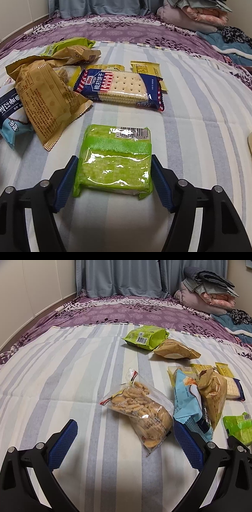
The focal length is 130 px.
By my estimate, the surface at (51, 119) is 4.8 inches from the camera.
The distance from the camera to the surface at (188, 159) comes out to 5.1 inches.
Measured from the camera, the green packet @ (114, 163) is 4.0 inches away.
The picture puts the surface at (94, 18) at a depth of 31.7 inches.
